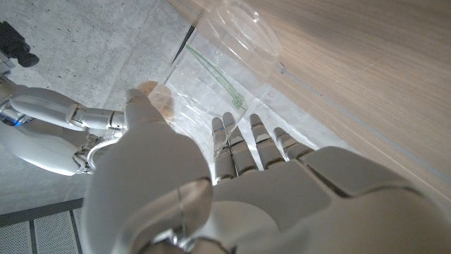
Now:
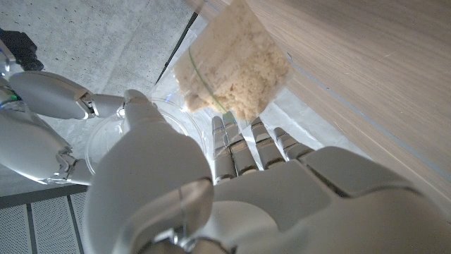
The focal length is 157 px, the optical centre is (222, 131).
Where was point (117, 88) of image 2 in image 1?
[118, 102]
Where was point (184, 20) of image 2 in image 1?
[182, 33]
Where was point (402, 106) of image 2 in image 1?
[393, 111]
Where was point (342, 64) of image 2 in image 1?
[332, 73]
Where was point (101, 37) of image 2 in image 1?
[102, 54]
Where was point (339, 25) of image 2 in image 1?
[323, 37]
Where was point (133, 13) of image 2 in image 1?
[132, 29]
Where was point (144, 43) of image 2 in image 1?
[144, 57]
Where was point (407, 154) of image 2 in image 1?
[406, 158]
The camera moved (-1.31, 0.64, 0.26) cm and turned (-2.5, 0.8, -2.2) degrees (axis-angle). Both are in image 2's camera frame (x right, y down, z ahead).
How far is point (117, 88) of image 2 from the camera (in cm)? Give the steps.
Match in image 1: (118, 102)
Lens distortion: small
With the camera's turn undone = (118, 102) rotated by (2.5, -0.8, 2.2) degrees = (115, 90)
Disparity in x = 115 - 117 = -2 px, too small to triangulate
Depth by eye ≈ 100.2 cm
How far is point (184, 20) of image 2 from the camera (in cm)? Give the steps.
Match in image 1: (182, 33)
Lens distortion: small, but non-square pixels can throw off triangulation
Depth by eye ≈ 97.9 cm
